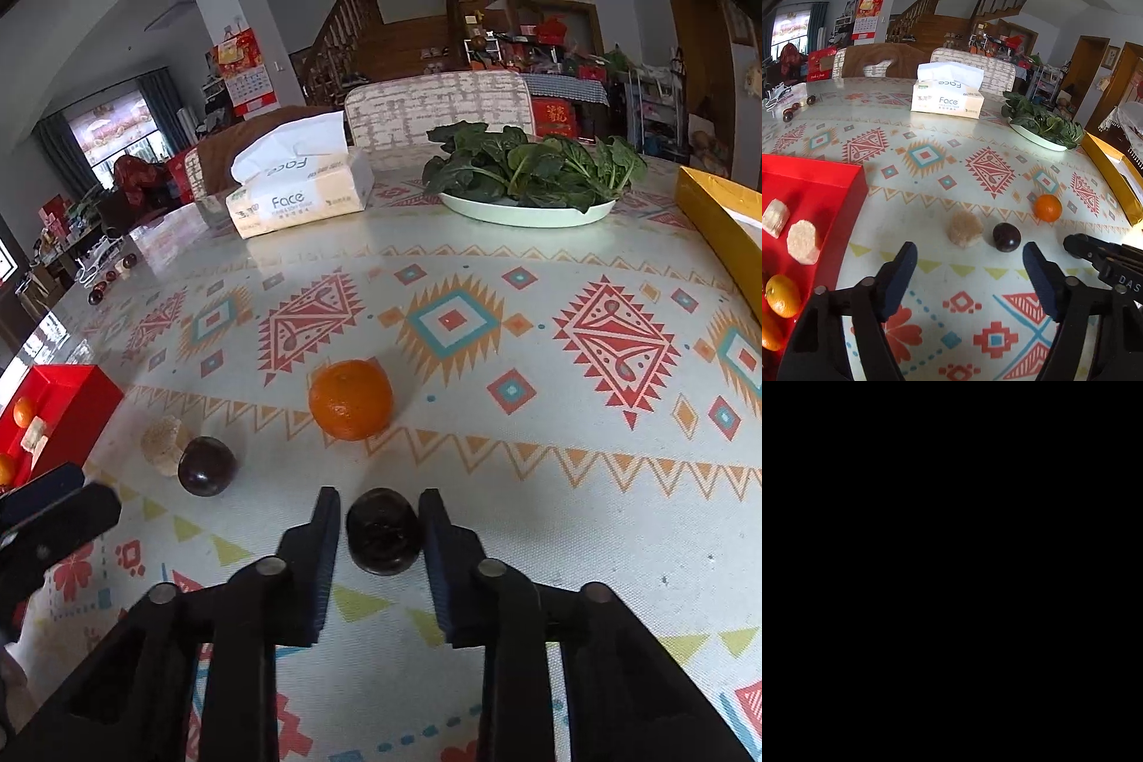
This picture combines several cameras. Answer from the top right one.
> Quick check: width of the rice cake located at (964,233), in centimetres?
3 centimetres
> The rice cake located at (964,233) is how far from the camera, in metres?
0.15 metres
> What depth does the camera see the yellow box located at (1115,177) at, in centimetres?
31 centimetres
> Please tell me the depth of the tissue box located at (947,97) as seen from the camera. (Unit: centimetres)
30 centimetres
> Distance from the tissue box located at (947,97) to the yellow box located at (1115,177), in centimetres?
40 centimetres
